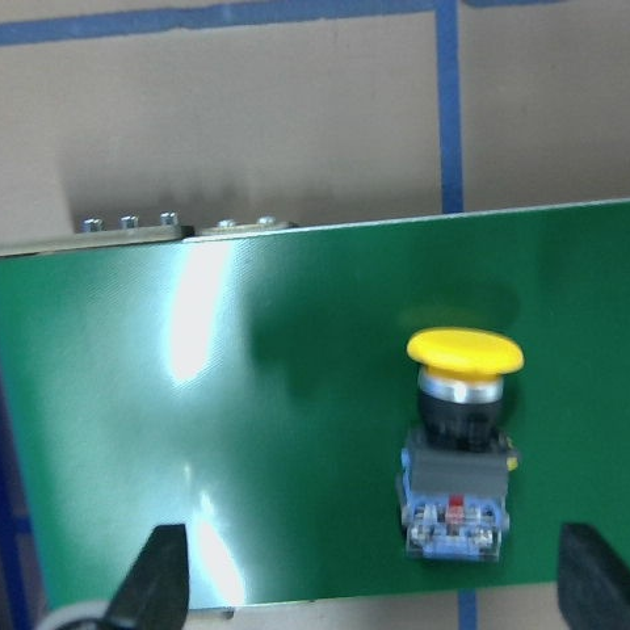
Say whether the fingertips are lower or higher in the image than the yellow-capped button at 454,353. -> Lower.
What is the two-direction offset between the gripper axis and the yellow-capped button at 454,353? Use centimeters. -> Right: 3.1 cm and up: 3.9 cm.
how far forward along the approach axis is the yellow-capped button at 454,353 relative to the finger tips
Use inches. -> 2.3 in.
